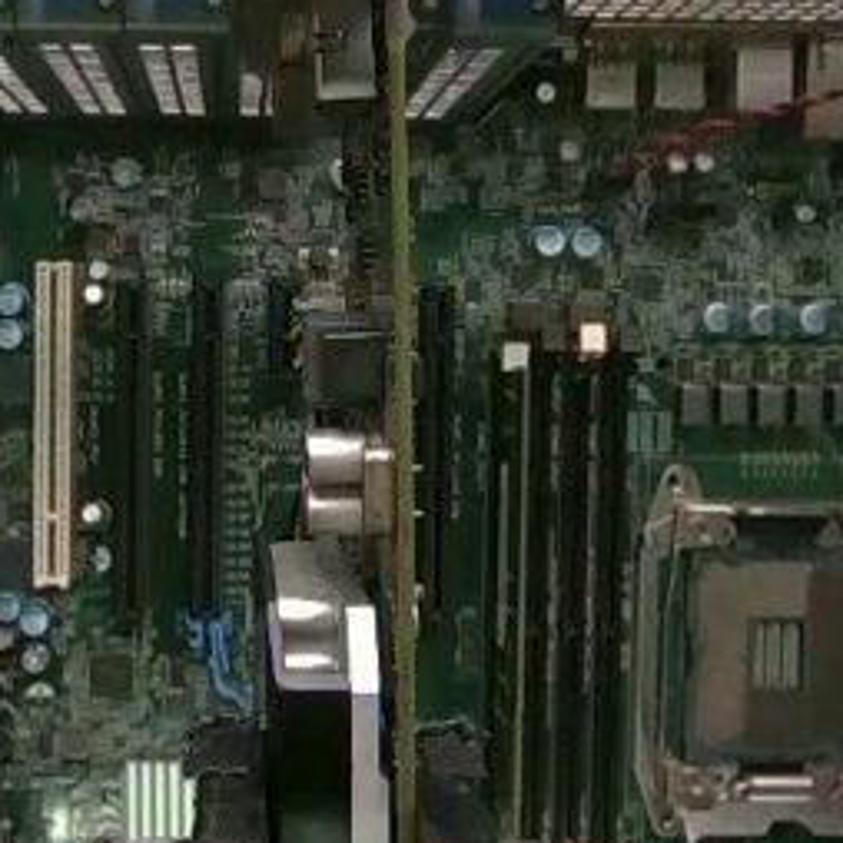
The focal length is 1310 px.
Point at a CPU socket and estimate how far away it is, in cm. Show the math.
Position in the image: (771, 682)
Endpoints: (773, 502), (773, 828)
Size in pixels = 828 - 502 = 326 px
True size ≈ 8.8 cm
Distance = focal length × true size / size in pixels = 1310 × 8.8 / 326 = 35.4 cm
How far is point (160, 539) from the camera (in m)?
0.355
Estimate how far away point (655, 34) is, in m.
0.327
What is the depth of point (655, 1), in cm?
30.1
